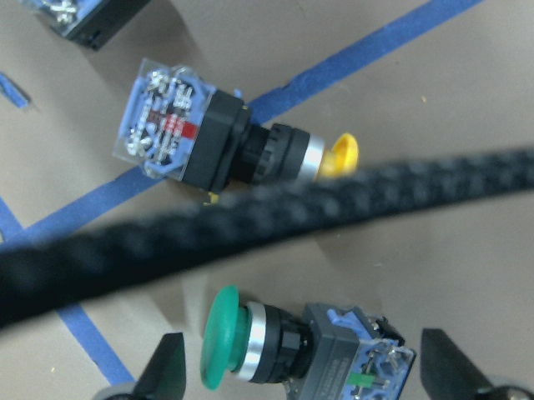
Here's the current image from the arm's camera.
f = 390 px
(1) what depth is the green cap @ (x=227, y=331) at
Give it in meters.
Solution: roughly 0.136 m
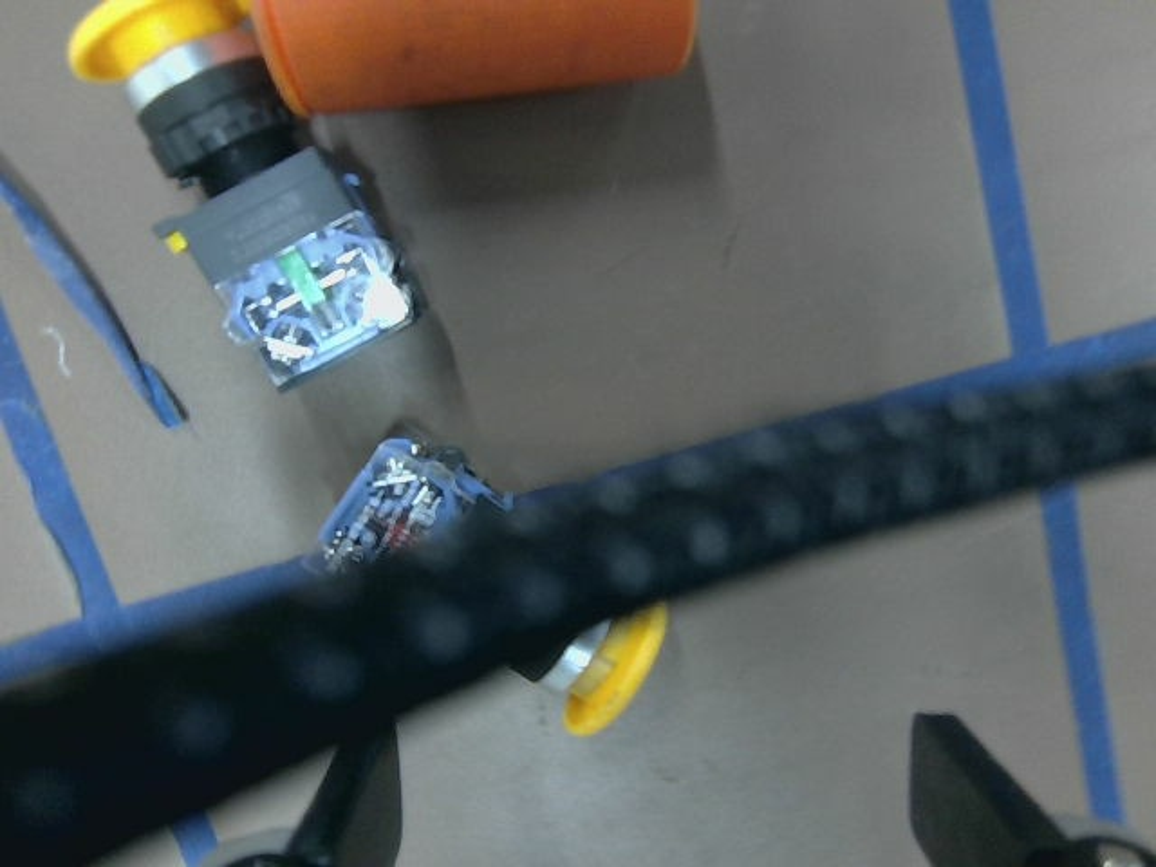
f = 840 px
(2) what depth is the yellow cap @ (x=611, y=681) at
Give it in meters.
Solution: roughly 0.184 m
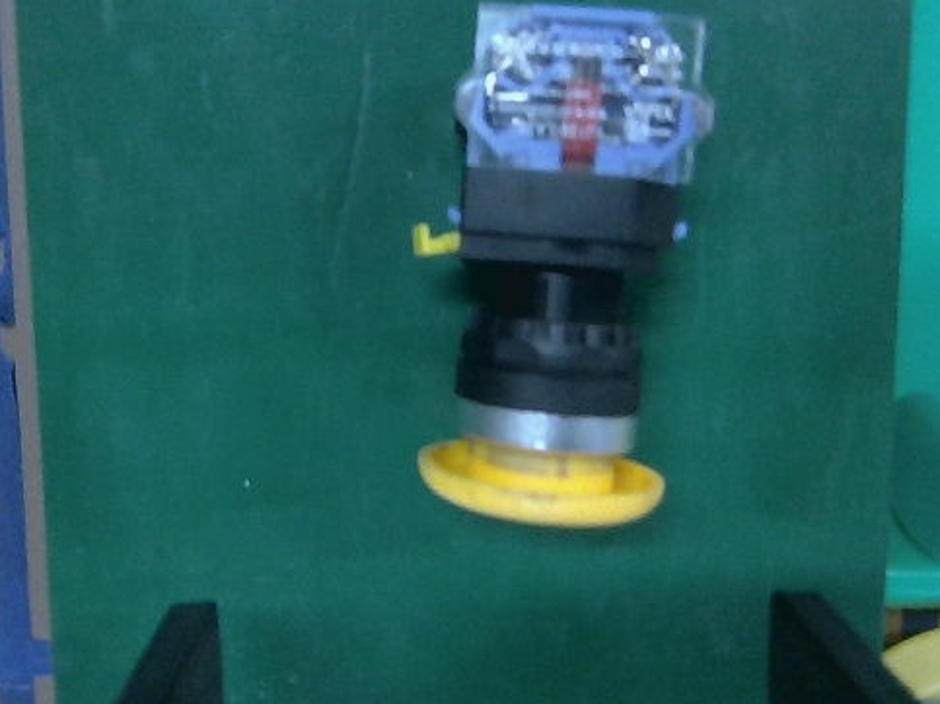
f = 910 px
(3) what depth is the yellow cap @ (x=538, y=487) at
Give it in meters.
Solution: roughly 0.135 m
